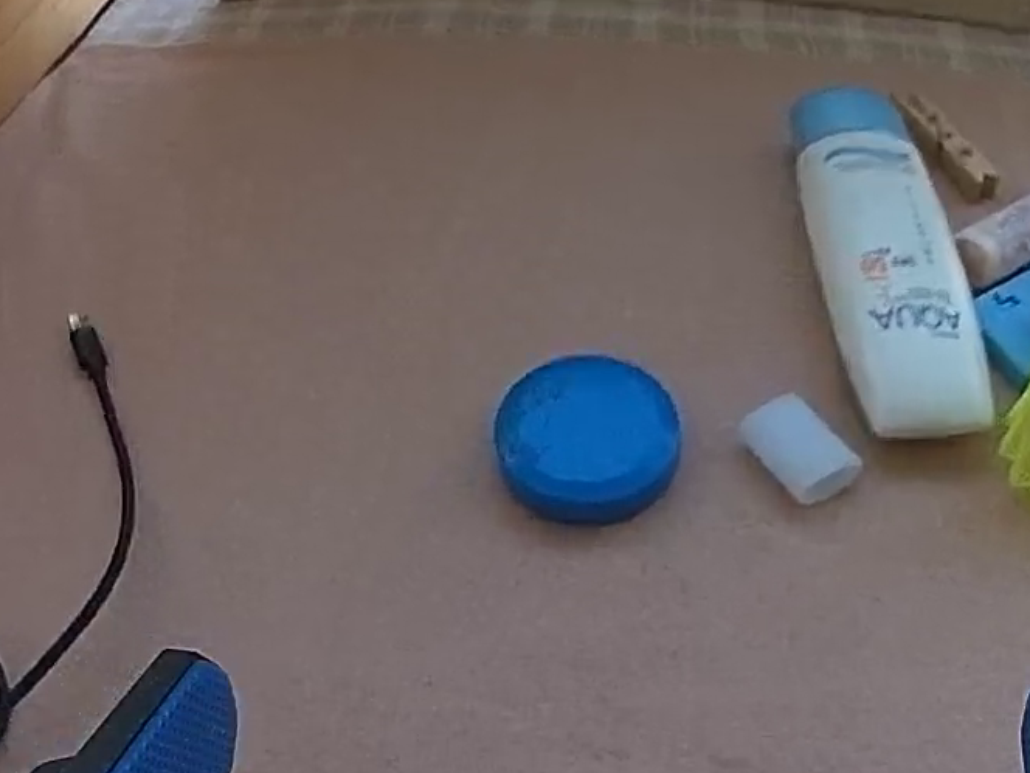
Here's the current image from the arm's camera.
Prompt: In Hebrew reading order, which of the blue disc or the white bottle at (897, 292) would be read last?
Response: The blue disc.

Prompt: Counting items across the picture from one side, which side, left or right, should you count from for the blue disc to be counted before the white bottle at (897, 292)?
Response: Left.

